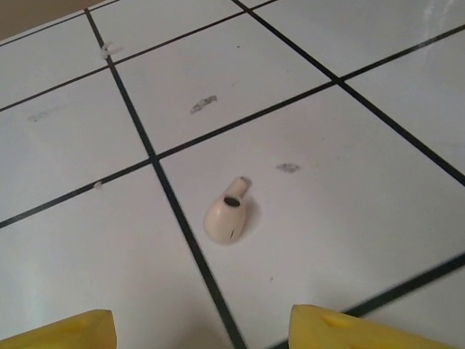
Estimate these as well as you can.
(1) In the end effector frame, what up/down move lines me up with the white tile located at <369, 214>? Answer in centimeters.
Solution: Up 0.8 cm.
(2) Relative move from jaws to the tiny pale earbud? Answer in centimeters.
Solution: Right 1.0 cm, then up 0.8 cm, then forward 4.3 cm.
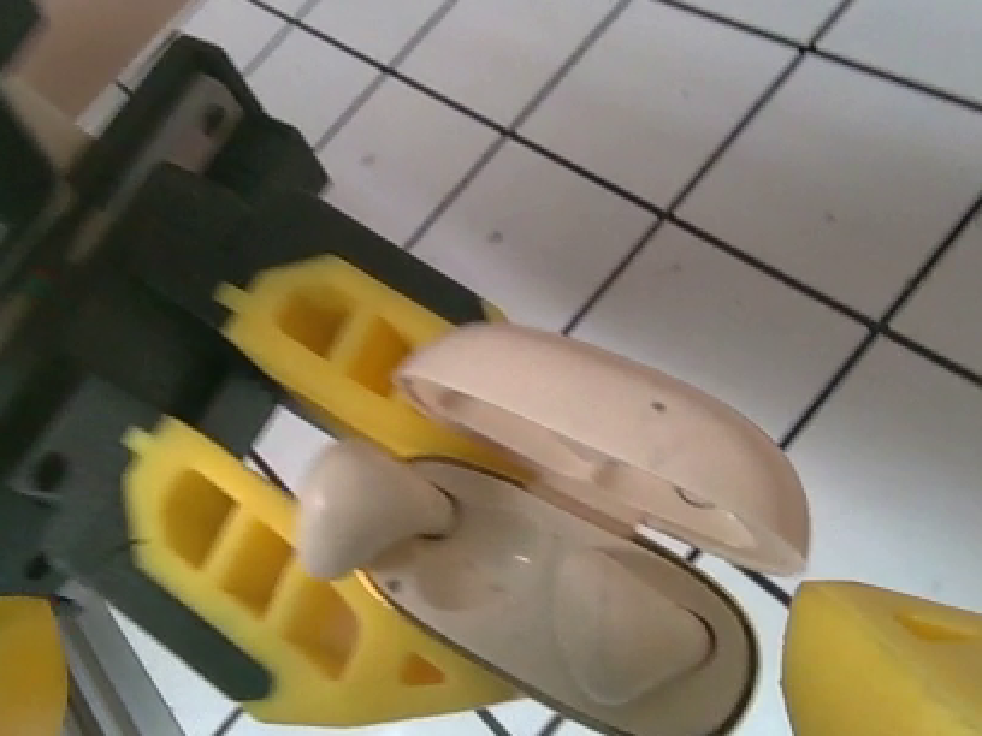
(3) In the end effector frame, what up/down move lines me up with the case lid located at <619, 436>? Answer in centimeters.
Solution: Up 0.9 cm.
